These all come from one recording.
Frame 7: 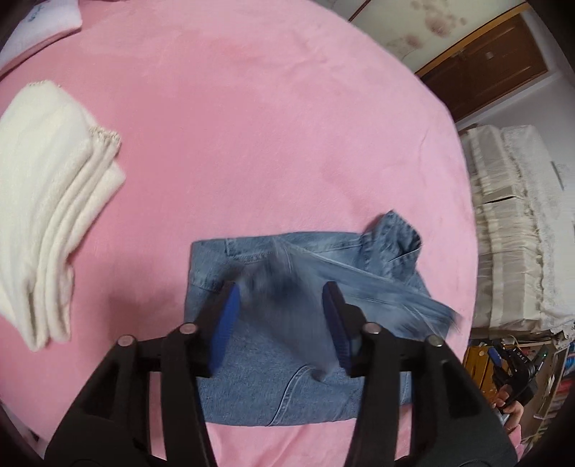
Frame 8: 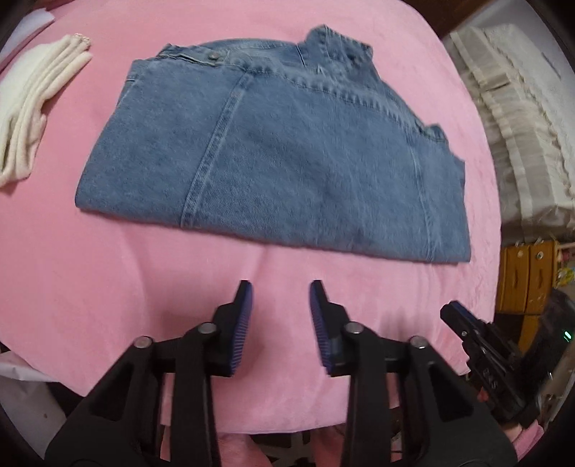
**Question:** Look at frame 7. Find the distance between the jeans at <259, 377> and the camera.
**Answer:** 9.4 inches

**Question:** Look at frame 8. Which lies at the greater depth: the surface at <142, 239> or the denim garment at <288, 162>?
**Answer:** The denim garment at <288, 162>

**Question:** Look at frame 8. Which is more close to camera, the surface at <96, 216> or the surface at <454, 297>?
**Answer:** The surface at <96, 216>

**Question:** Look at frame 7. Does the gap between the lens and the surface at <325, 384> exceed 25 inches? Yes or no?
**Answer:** No

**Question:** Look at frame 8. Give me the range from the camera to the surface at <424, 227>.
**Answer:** 11.9 inches

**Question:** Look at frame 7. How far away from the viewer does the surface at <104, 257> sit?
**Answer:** 7.8 inches

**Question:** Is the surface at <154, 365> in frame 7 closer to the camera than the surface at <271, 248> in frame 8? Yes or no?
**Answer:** Yes

